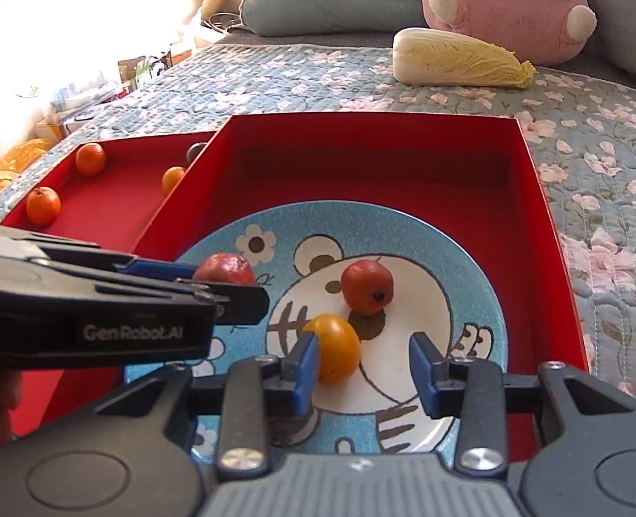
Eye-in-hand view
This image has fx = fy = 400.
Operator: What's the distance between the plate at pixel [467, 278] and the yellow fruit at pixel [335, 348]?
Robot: around 83 mm
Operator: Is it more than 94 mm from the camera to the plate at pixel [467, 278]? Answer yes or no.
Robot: yes
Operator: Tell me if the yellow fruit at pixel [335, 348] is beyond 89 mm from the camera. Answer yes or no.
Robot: yes
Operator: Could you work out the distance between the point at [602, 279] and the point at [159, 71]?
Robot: around 1781 mm
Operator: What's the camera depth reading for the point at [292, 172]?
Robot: around 344 mm
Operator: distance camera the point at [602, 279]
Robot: around 234 mm
